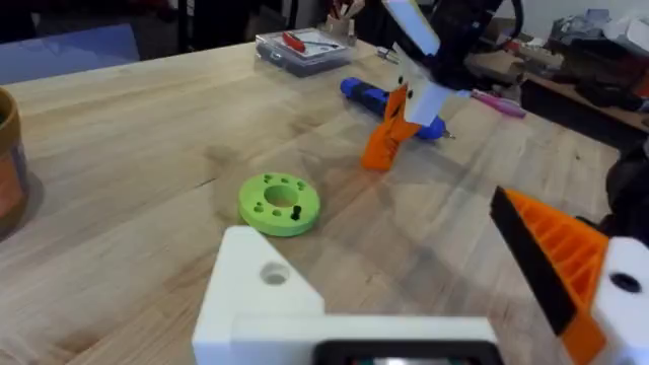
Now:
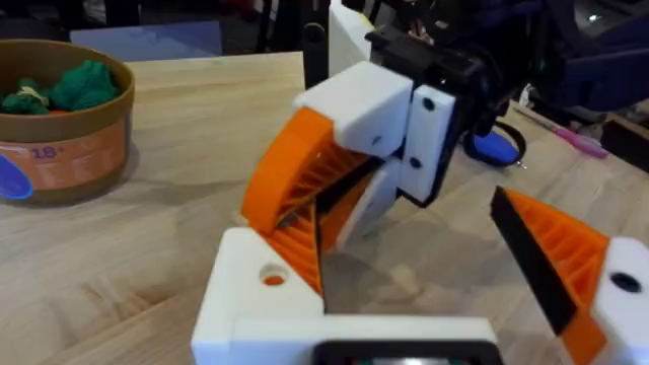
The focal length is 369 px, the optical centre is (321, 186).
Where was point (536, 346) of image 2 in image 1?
[483, 309]
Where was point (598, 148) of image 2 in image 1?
[517, 108]
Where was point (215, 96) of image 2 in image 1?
[127, 108]
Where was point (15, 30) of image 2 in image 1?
out of view
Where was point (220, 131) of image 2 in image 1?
[137, 145]
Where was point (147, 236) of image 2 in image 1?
[63, 277]
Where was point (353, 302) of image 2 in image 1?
hidden
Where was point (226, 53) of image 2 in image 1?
[143, 57]
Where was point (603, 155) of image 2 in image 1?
[523, 115]
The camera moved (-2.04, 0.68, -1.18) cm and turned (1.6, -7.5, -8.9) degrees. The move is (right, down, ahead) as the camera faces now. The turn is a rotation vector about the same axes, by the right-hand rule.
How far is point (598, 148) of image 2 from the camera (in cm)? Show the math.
Match in image 1: (517, 108)
Lens distortion: small
Without the rotation = (517, 108) rotated by (-1.6, 7.5, 8.9) degrees = (593, 150)
Shift in x = 593 - 598 = -5 px, too small to triangulate
Estimated depth ≈ 78.0 cm
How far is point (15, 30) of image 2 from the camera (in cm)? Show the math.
Match in image 1: out of view, so can't triangulate
Estimated depth ≈ 139.2 cm
